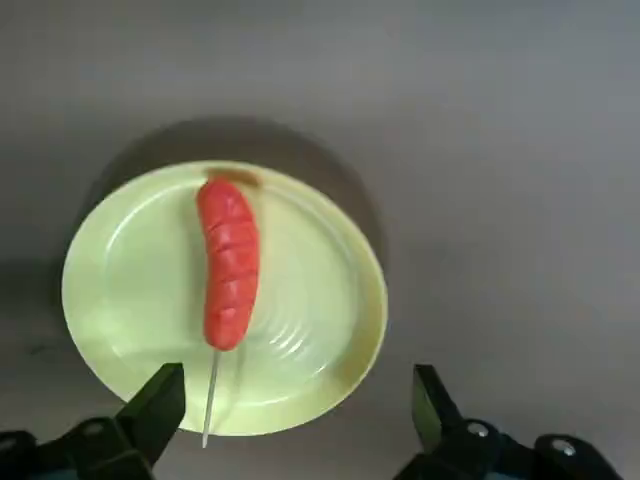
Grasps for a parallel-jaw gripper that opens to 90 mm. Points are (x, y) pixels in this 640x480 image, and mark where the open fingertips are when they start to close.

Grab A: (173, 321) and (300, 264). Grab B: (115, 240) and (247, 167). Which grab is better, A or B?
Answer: A

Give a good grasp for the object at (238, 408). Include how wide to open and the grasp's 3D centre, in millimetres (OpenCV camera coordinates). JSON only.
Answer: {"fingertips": [[189, 293], [269, 316]], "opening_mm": 50, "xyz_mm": [-55, 36, 235]}

